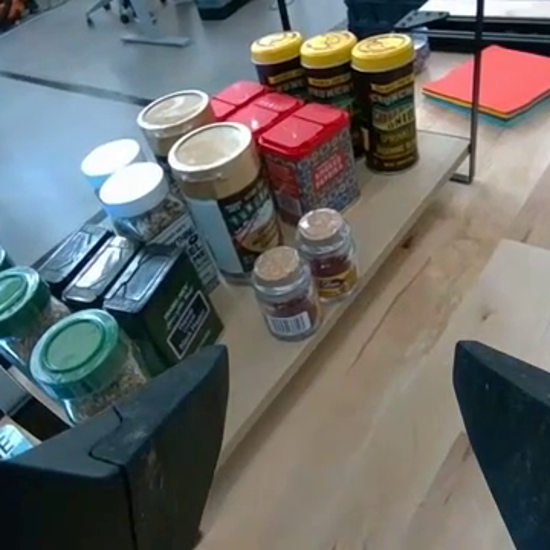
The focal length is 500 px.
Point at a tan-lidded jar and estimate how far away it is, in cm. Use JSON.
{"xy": [214, 161], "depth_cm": 31.4}
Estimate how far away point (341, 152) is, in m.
0.393
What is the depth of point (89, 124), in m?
2.862
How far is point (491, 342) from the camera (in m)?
0.359
